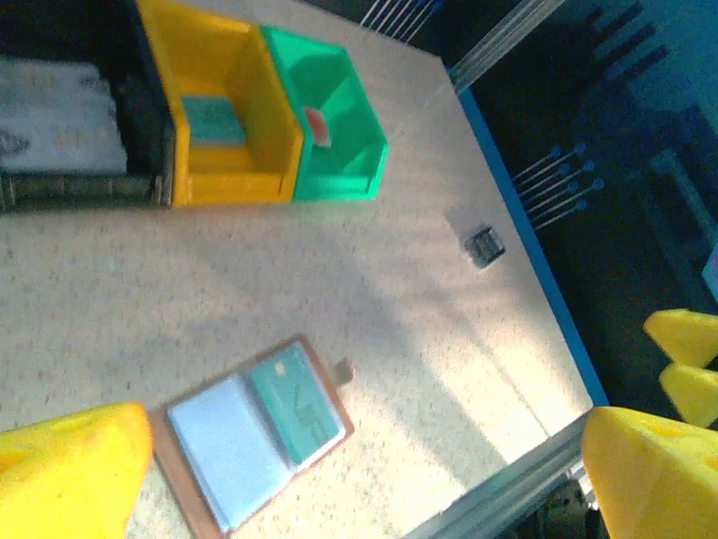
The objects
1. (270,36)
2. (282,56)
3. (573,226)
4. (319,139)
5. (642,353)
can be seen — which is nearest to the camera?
(270,36)

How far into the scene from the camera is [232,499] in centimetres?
31.8

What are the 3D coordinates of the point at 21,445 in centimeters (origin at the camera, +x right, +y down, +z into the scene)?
(-5.6, 2.9, 7.2)

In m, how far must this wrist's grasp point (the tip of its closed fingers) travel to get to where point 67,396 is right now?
0.28

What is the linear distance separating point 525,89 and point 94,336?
2.734 feet

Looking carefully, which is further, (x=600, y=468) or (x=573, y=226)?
(x=573, y=226)

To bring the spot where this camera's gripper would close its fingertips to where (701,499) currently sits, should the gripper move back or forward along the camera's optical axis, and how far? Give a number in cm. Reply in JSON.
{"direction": "back", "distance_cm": 3.1}

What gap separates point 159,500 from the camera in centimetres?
29.9

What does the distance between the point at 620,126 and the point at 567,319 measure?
336 mm

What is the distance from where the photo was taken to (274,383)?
37.3cm

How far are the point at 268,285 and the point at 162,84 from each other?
193 millimetres

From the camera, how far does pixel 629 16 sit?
699 millimetres

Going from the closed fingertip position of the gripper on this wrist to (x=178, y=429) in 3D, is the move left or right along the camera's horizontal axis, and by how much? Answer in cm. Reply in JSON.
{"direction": "left", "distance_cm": 13.3}

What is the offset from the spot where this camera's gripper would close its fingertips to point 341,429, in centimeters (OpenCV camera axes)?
(-1.7, 11.2, 30.3)

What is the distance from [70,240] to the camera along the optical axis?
331 mm

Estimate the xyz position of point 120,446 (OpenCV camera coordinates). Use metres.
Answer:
(-0.046, 0.034, 0.084)

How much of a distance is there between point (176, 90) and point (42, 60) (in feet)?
0.41

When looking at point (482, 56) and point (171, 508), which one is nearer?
point (171, 508)

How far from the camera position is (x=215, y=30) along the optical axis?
41.8cm

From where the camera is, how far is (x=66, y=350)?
30.2 cm

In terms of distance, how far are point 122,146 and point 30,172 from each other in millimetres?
89

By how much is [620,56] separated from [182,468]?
2.775 feet

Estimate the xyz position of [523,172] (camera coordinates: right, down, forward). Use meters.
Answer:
(0.320, -0.188, 0.848)

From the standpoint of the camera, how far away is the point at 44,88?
1.168 feet

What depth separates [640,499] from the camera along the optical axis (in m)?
0.07

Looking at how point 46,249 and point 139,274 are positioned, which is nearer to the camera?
point 46,249

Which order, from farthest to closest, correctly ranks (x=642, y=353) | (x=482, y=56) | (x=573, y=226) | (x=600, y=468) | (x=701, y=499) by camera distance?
(x=482, y=56), (x=573, y=226), (x=642, y=353), (x=600, y=468), (x=701, y=499)
